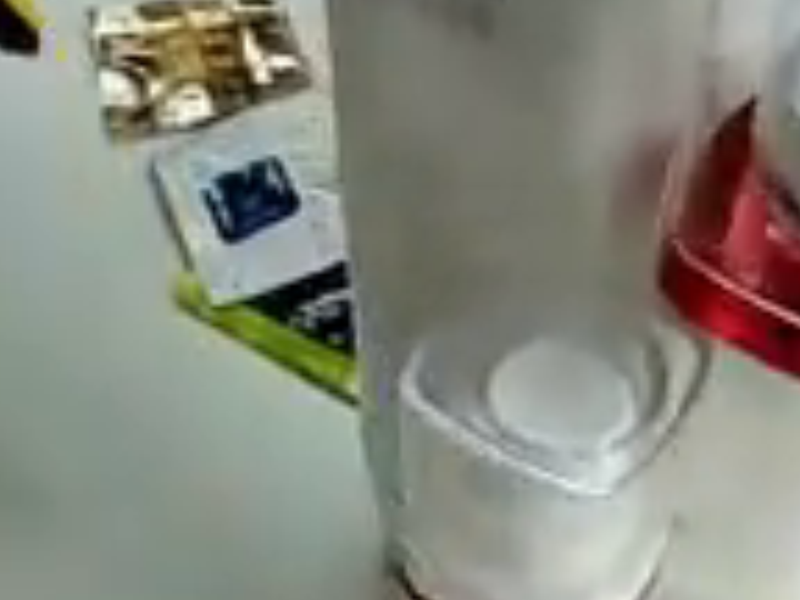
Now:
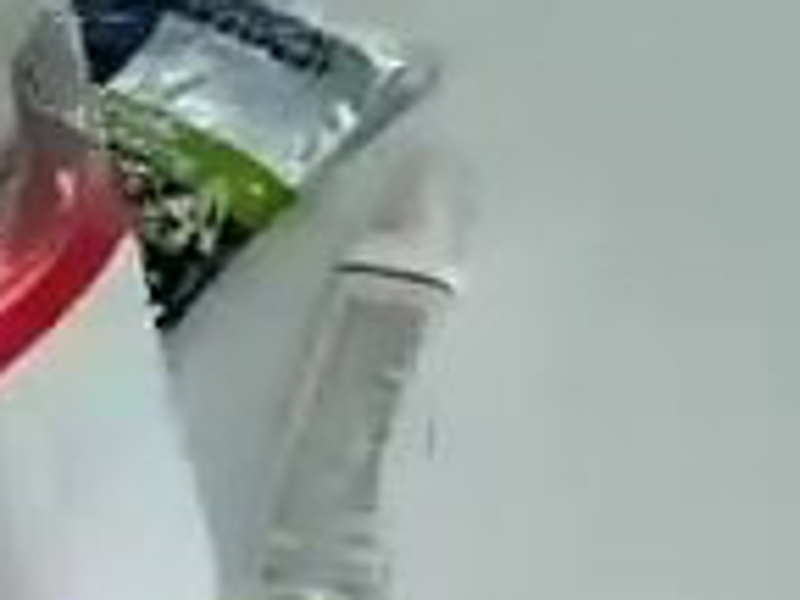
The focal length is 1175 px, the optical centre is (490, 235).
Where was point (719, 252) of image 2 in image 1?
out of view
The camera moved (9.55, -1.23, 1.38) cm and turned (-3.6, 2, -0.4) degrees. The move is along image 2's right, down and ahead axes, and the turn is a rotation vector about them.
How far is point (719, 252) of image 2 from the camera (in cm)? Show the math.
Match in image 1: out of view, so can't triangulate
Depth by eye ~ 29.1 cm
